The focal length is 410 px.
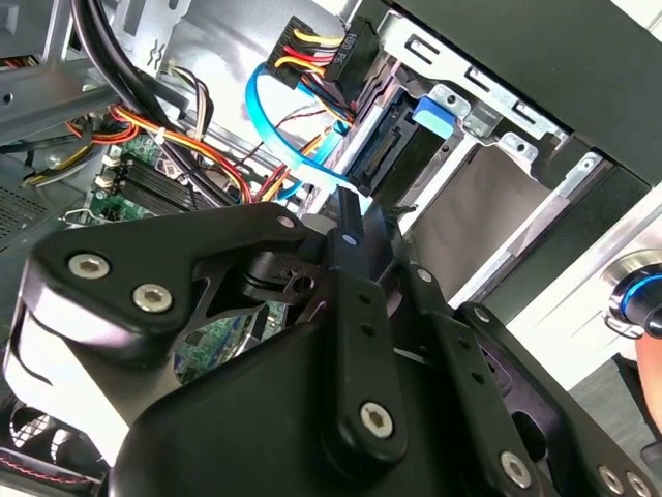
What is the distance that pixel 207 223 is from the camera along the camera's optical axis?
9.6 centimetres

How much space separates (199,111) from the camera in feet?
0.854

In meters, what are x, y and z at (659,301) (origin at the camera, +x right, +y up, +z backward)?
(0.272, -0.046, -0.334)

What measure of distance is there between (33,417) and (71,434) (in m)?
0.033

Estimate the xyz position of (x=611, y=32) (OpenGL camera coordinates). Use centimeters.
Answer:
(9.1, 6.9, -13.1)

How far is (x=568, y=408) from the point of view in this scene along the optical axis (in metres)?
0.092

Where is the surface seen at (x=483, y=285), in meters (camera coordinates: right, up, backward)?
(0.071, -0.018, -0.188)

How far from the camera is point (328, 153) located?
0.249 meters

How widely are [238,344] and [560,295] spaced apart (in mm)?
304

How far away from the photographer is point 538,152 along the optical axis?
0.164 meters

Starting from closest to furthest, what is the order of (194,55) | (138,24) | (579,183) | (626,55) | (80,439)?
(626,55), (579,183), (138,24), (194,55), (80,439)

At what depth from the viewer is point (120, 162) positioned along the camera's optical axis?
317mm

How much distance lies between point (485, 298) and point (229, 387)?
5.82 inches

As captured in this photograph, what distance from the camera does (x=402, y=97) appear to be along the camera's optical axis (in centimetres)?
16.9

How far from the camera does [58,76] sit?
0.217 m

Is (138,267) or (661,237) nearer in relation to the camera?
(138,267)

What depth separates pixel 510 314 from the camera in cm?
18.8

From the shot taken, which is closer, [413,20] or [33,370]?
[33,370]

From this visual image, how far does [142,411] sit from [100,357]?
0.012m

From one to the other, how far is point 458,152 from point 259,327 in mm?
228

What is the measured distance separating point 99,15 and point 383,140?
136mm

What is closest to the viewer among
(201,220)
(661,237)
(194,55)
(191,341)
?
(201,220)

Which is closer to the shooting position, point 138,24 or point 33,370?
point 33,370
